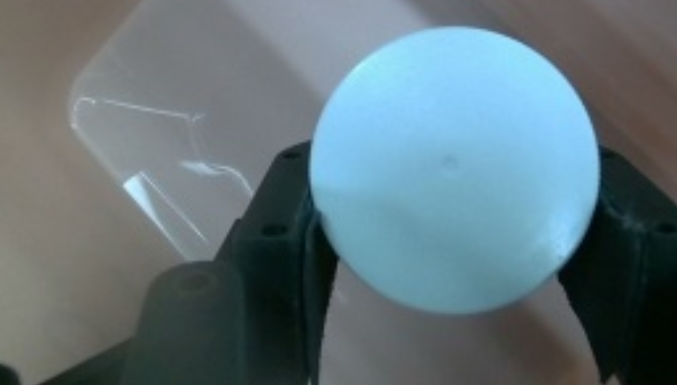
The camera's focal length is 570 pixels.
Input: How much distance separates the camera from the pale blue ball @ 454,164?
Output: 0.081m
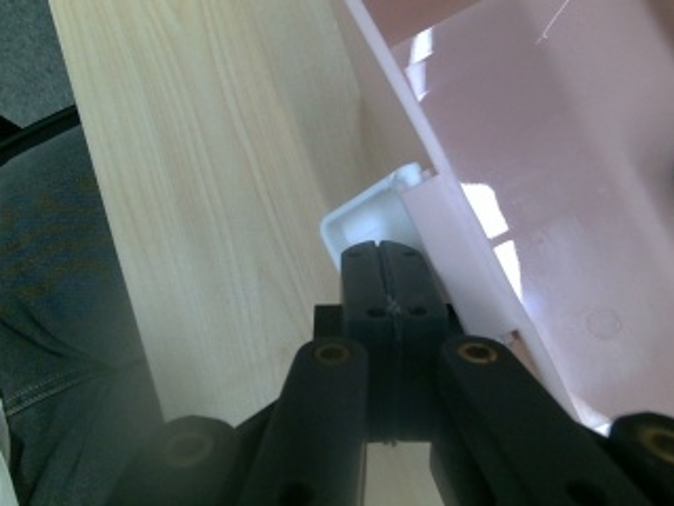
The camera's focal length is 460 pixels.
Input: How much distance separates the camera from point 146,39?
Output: 0.239m
